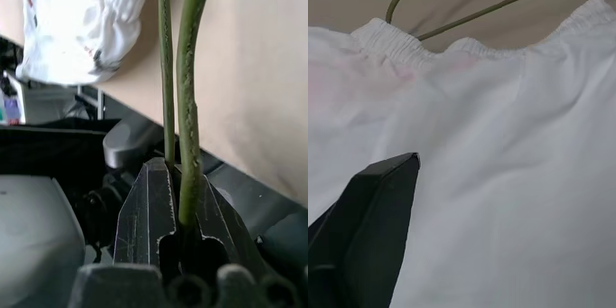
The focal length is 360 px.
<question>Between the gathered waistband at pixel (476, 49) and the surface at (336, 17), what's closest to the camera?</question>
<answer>The closer one is the gathered waistband at pixel (476, 49).</answer>
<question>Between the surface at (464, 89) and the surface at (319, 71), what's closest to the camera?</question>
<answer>The closer one is the surface at (464, 89).</answer>
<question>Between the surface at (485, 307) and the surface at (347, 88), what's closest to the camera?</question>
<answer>The closer one is the surface at (485, 307).</answer>
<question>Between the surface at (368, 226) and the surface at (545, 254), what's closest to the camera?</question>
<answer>The closer one is the surface at (368, 226).</answer>
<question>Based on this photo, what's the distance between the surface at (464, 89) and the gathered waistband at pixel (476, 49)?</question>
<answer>I get 1.6 in.</answer>
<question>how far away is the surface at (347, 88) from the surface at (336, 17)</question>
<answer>Roughly 4.8 in in a straight line.</answer>
